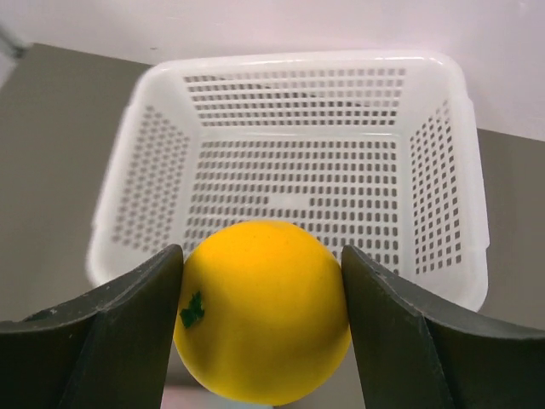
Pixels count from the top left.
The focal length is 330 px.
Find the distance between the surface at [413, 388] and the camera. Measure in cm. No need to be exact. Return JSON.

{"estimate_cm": 8}

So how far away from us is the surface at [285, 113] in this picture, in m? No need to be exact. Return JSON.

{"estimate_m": 0.42}

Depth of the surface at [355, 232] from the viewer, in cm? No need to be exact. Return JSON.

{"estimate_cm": 38}

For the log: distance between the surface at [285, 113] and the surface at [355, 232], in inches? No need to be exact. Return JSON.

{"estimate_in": 7}

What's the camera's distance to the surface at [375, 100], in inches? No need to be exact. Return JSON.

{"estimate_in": 15}

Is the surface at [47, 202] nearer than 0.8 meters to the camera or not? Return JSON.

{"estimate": true}

